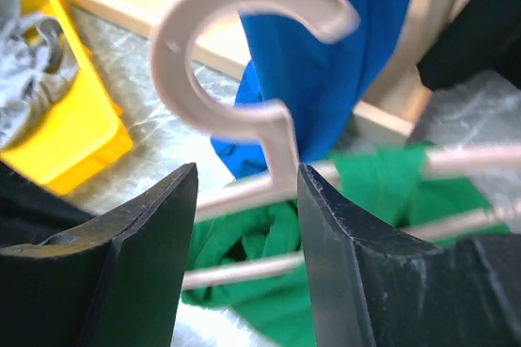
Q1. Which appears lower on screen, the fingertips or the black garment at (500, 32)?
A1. In the image, the fingertips appear lower than the black garment at (500, 32).

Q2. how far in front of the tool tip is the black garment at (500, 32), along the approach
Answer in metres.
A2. The black garment at (500, 32) is 0.173 metres ahead.

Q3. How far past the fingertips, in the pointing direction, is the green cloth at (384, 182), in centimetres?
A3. Around 1.5 centimetres forward.

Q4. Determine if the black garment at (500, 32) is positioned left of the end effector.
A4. no

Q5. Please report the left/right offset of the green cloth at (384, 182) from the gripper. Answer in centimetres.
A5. It comes to 6.7 centimetres right.

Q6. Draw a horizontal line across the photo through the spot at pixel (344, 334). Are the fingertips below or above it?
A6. The fingertips appear above the spot at pixel (344, 334) in the photo.

